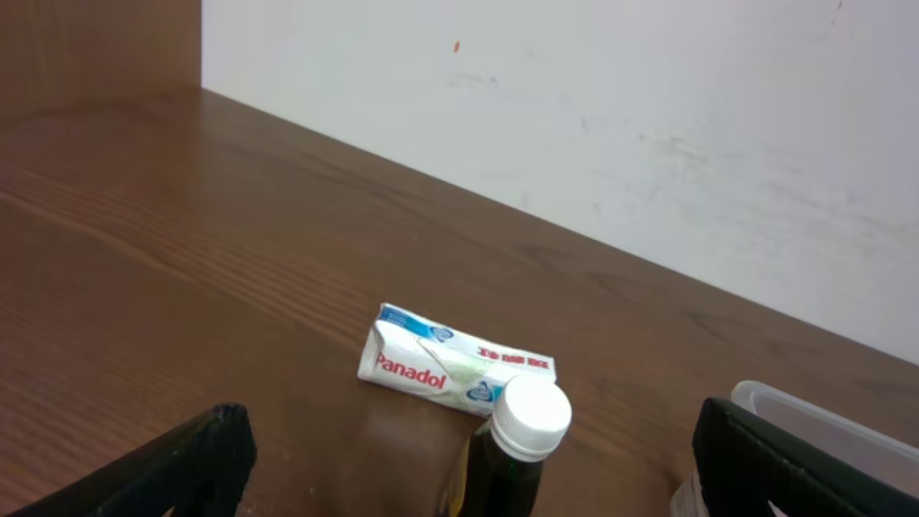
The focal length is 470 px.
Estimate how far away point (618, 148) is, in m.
0.563
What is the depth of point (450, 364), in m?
0.296
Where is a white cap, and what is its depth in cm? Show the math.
Position in the image: (532, 417)
Endpoints: (512, 455), (549, 380)
Span in pixels = sqrt((549 - 512)**2 + (455 - 380)**2) = 84 px
True span ~ 3.4 cm
Distance from the camera = focal length * true span / span in pixels = 470 * 3.4 / 84 = 19.0 cm
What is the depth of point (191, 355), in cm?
29.5
